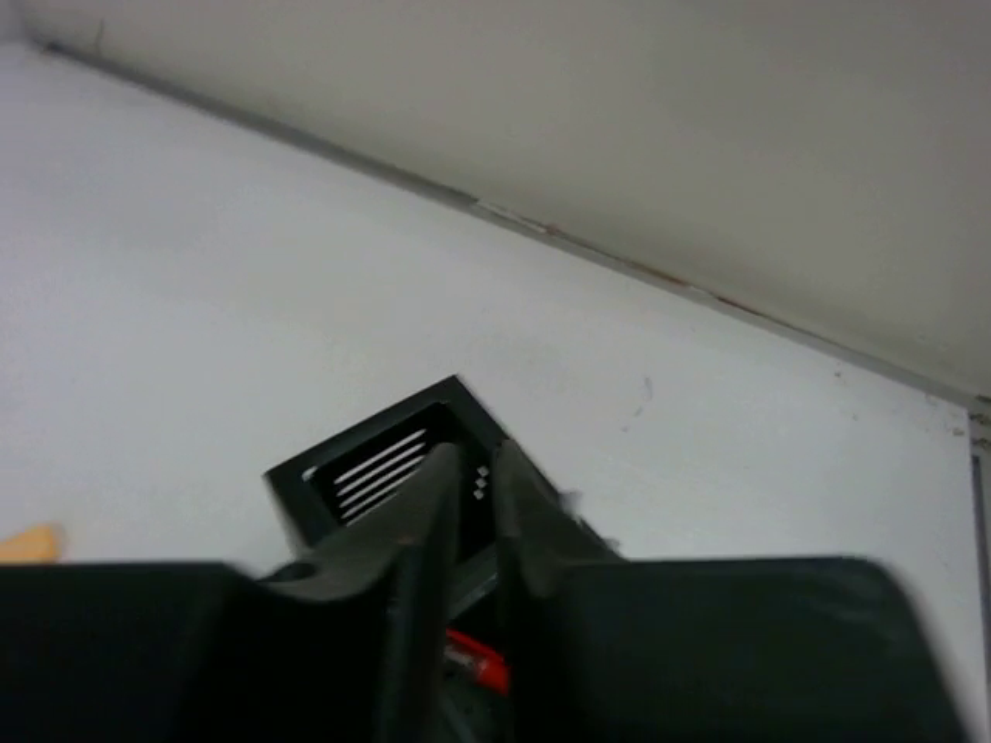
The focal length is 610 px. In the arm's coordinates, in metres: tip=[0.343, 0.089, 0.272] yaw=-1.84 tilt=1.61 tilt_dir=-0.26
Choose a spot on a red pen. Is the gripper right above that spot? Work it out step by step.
Red pen: at (473, 663)
Where the gripper would land: (440, 709)
Gap right in the picture ≈ 0.009 m
Gap up in the picture ≈ -0.011 m (measured in the arm's xy plane; from this camera angle, the point appears above the landing spot)
Picture right, in the arm's axes = (cos(yaw), sin(yaw)) = (cos(-1.84), sin(-1.84)) = (-0.266, -0.964)
Picture up, in the arm's axes = (-sin(yaw), cos(yaw)) = (0.964, -0.266)
Move = gap right × picture right + gap up × picture up = 0.009 × (-0.266, -0.964) + (-0.011) × (0.964, -0.266) = (-0.013, -0.006) m
New position = tip + move = (0.343, 0.089) + (-0.013, -0.006) = (0.330, 0.083) m
Distance to move = √((-0.013)² + (-0.006)²) = 0.014 m
Lined up (within 0.02 m)? 0.014 < 0.02, so yes
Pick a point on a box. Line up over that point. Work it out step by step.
Box: at (477, 465)
Where the gripper would land: (440, 709)
Gap right in the picture ≈ 0.009 m
Gap up in the picture ≈ 0.077 m
Picture right, in the arm's axes = (cos(yaw), sin(yaw)) = (cos(-1.84), sin(-1.84)) = (-0.266, -0.964)
Picture up, in the arm's axes = (-sin(yaw), cos(yaw)) = (0.964, -0.266)
Move = gap right × picture right + gap up × picture up = 0.009 × (-0.266, -0.964) + 0.077 × (0.964, -0.266) = (0.072, -0.029) m
New position = tip + move = (0.343, 0.089) + (0.072, -0.029) = (0.415, 0.060) m
Distance to move = √(0.072² + (-0.029)²) = 0.078 m
Already lined up (within 0.02 m)? 0.078 ≥ 0.02, so no
